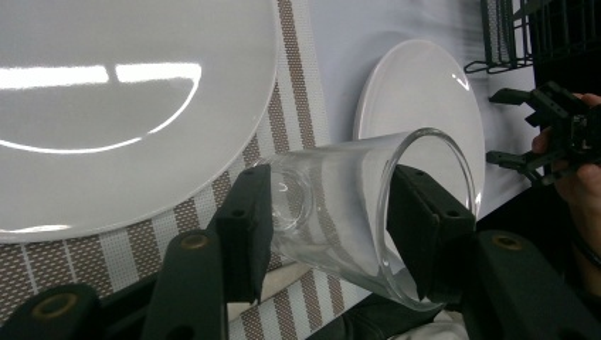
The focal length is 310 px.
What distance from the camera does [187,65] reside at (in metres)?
0.162

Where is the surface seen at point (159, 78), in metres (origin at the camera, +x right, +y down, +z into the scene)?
(-0.071, -0.046, 0.155)

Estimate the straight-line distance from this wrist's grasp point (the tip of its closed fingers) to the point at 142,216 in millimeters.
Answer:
82

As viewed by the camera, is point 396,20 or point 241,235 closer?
point 241,235

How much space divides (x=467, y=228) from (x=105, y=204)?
135mm

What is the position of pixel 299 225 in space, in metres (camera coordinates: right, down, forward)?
(0.000, 0.019, 0.107)

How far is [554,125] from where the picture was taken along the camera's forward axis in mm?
379

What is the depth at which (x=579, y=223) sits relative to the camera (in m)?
0.438

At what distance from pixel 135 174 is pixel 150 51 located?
0.205 ft

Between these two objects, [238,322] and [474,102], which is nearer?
[238,322]

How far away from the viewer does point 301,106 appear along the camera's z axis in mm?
212

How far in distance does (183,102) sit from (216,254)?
0.386 ft

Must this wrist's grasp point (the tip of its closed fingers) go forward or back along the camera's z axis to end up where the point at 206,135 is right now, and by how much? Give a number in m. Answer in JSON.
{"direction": "forward", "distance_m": 0.047}

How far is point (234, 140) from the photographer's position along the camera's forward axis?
0.164 m

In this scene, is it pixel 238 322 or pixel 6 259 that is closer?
pixel 6 259

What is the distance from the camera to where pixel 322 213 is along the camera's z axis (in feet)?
0.309

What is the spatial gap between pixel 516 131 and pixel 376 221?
1.632 feet

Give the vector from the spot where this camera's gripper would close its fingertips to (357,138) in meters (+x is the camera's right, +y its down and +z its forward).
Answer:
(0.030, -0.029, 0.099)

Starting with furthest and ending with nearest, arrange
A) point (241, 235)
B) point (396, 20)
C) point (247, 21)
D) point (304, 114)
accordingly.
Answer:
point (396, 20)
point (304, 114)
point (247, 21)
point (241, 235)

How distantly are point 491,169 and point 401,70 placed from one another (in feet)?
0.766

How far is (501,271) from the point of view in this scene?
0.060m

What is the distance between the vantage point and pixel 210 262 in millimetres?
62

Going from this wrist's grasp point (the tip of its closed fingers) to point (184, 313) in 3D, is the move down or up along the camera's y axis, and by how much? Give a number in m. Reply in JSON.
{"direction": "down", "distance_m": 0.016}

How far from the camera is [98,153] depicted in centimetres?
13.8

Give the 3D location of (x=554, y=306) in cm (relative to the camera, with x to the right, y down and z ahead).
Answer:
(4.4, 2.3, 5.2)

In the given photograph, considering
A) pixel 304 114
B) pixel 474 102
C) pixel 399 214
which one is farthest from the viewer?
pixel 474 102

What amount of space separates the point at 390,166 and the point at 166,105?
4.86 inches
